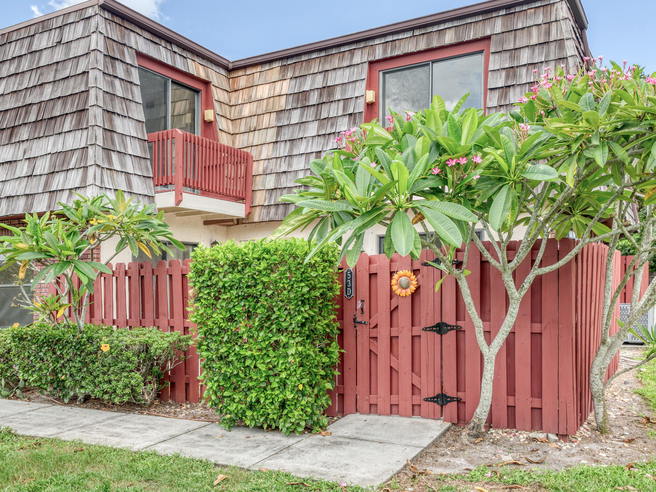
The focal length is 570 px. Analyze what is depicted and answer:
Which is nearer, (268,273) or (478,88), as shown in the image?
(268,273)

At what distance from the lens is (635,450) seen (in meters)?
4.70

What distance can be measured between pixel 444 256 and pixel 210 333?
2.19 meters

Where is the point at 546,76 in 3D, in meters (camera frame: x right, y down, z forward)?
(1.66, -1.30, 4.62)

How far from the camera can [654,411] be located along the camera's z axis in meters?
6.05

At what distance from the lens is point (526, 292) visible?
5.05 metres

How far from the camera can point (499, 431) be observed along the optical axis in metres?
5.06

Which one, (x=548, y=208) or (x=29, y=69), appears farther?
(x=29, y=69)

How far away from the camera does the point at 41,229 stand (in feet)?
19.3

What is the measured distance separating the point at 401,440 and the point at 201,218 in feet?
21.6

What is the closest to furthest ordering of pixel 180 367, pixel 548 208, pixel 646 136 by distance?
pixel 646 136 → pixel 548 208 → pixel 180 367

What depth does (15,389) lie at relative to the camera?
6719 millimetres

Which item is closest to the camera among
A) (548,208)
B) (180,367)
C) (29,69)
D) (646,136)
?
(646,136)

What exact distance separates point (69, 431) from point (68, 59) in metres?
5.92

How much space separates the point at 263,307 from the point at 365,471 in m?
1.66

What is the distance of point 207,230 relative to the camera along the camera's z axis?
34.3 feet

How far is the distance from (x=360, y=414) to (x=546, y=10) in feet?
21.9

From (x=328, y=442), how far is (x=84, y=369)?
3.10 meters

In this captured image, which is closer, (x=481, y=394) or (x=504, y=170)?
(x=504, y=170)

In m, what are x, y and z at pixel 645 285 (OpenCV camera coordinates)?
(8.28, 1.04, 16.05)

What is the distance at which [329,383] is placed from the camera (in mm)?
5225

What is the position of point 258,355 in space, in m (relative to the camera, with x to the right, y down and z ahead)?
(-0.61, 0.95, 4.96)

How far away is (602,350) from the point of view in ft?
16.7
